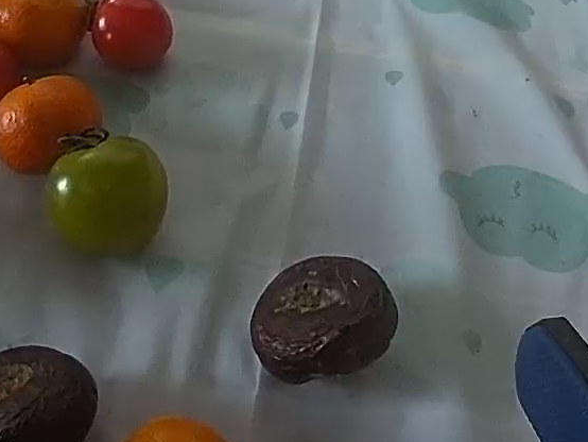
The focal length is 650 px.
[request] To reach the dark wrinkled fruit located at (327, 318), which is stationary, would the cloth located at (515, 49) move closer to the camera or farther from the camera?
[reply] Closer.
[request] Is the dark wrinkled fruit located at (327, 318) narrow enough to fit in the gripper, which opens to 80 millimeters? Yes or no?
[reply] Yes.
[request] Which horizontal direction should the cloth located at (515, 49) be moved so that it is in the centre of the image, not off to one side?
[reply] Left.
[request] The dark wrinkled fruit located at (327, 318) is the destination. Which way should the cloth located at (515, 49) be pushed: left or right?
[reply] Left.
[request] Take the cloth located at (515, 49) as the reference point: in the frame, is the dark wrinkled fruit located at (327, 318) up or down from it?
[reply] Down.
